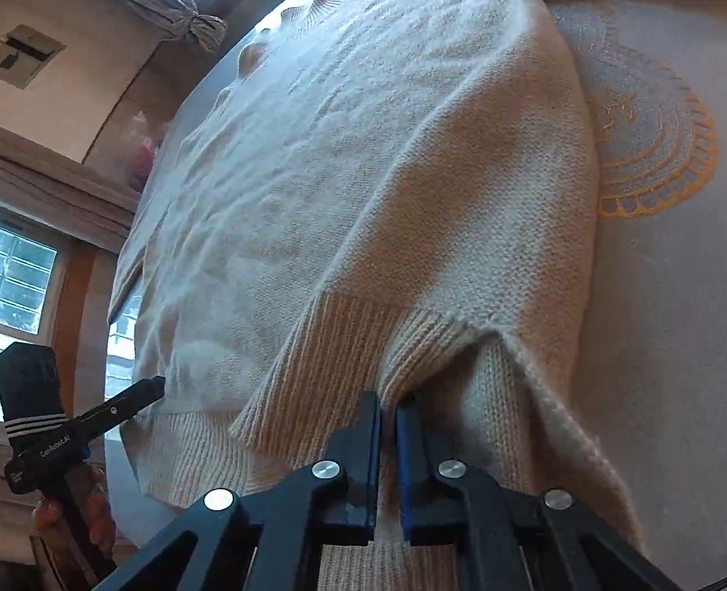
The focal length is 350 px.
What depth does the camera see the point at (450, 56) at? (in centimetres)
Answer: 15.2
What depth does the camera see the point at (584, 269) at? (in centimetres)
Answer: 9.0
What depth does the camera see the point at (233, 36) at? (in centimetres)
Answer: 181.5
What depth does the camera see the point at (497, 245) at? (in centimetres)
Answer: 10.3
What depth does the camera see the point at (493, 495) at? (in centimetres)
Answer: 6.1
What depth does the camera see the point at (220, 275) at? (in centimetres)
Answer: 22.5
